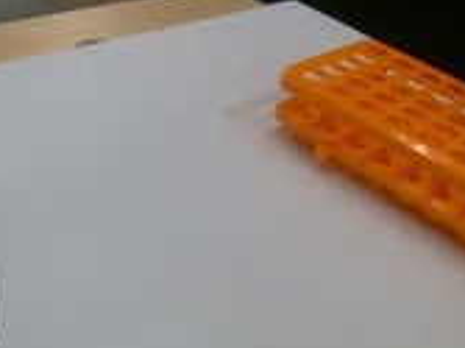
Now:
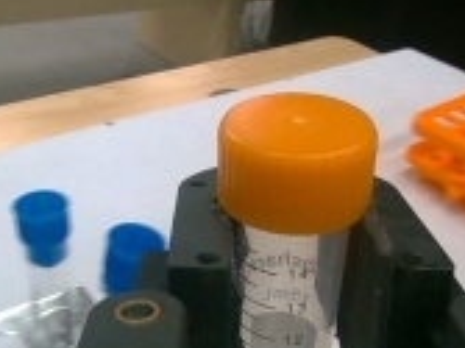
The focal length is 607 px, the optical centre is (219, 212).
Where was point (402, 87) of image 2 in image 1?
[281, 41]
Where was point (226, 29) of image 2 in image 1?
out of view
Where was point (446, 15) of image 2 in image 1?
out of view
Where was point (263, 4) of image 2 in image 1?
out of view
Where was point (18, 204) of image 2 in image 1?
out of view
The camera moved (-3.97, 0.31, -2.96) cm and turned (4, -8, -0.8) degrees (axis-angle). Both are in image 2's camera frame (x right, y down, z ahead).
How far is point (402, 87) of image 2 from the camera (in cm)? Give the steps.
Match in image 1: (281, 41)
Lens distortion: small
Without the rotation = (281, 41) rotated by (-4, 8, 0.8) degrees = (369, 84)
Shift in x = 369 - 402 = -33 px
Pixels from centre = 369 - 219 = 150 px
Depth = (focal length · move right - pixels from centre · move ahead) / shift = (607 · (-3.97) - 150 · (-2.96)) / (-33) = (-2409.79 - (-444)) / (-33) = -1965.79 / (-33) = 59.6 cm
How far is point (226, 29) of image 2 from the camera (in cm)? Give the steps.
Match in image 1: out of view, so can't triangulate
Depth ≈ 193.9 cm
